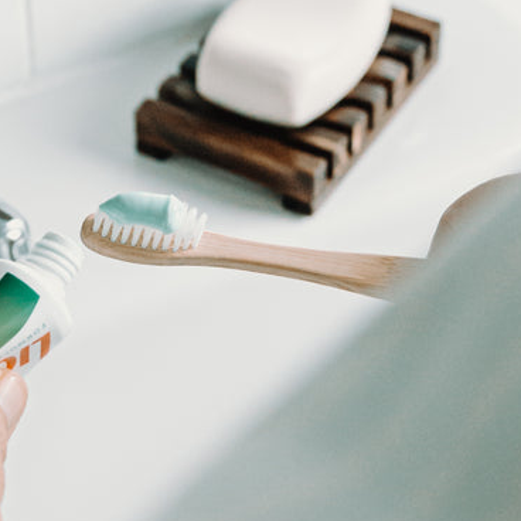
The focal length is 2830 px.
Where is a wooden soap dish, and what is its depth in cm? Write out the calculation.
Location: (279, 143)
Endpoints: (152, 159), (433, 63)
Size in pixels = sqrt((433 - 152)**2 + (159 - 63)**2) = 297 px
True size ~ 10.8 cm
Depth = focal length * true size / size in pixels = 2830 * 10.8 / 297 = 102.9 cm
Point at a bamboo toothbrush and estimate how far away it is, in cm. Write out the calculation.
Location: (230, 252)
Endpoints: (87, 218), (416, 269)
Size in pixels = sqrt((416 - 87)**2 + (269 - 218)**2) = 333 px
True size ~ 10.7 cm
Depth = focal length * true size / size in pixels = 2830 * 10.7 / 333 = 90.9 cm
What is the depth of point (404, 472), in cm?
51.8
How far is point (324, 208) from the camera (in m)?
1.016
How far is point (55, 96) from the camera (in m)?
1.071
